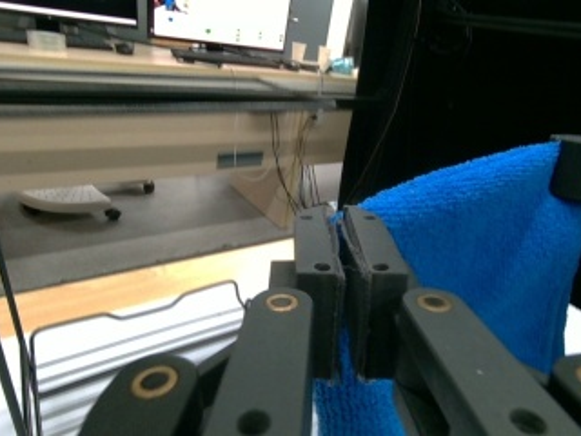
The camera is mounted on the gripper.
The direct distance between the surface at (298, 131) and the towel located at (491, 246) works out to 5.3 feet.
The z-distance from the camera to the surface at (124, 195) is 6.6 feet.
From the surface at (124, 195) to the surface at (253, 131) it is 2.8 feet.
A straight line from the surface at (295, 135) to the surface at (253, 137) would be 0.6 feet long.
